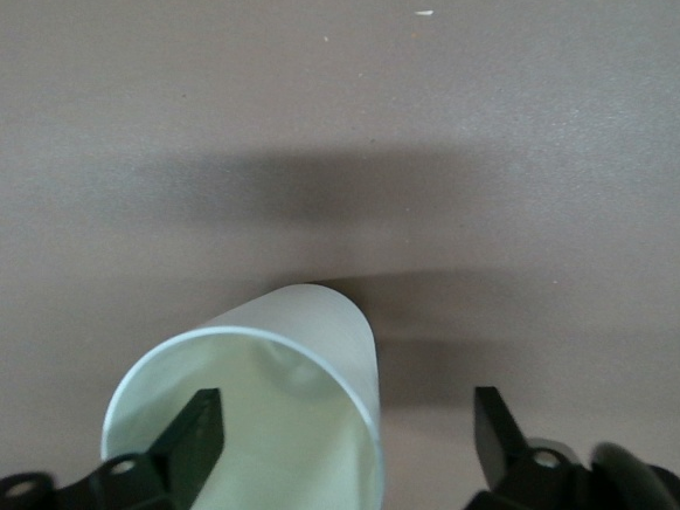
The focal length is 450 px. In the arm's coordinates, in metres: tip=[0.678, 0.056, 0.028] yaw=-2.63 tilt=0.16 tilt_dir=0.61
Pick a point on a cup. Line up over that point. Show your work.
Cup: at (320, 428)
Going straight down, the gripper lands at: (361, 362)
Error right in the picture ≈ -0.013 m
Error up in the picture ≈ -0.020 m
Picture right, in the arm's axes = (cos(yaw), sin(yaw)) = (cos(-2.63), sin(-2.63)) = (-0.872, -0.490)
Picture up, in the arm's axes = (-sin(yaw), cos(yaw)) = (0.490, -0.872)
Move = error right × picture right + error up × picture up = -0.013 × (-0.872, -0.490) + (-0.020) × (0.490, -0.872) = (0.002, 0.024) m
Target = tip + move = (0.678, 0.056) + (0.002, 0.024) = (0.680, 0.080) m
Distance to move = √(0.002² + 0.024²) = 0.024 m
Lined up already (within 0.02 m)? 0.024 ≥ 0.02, so no
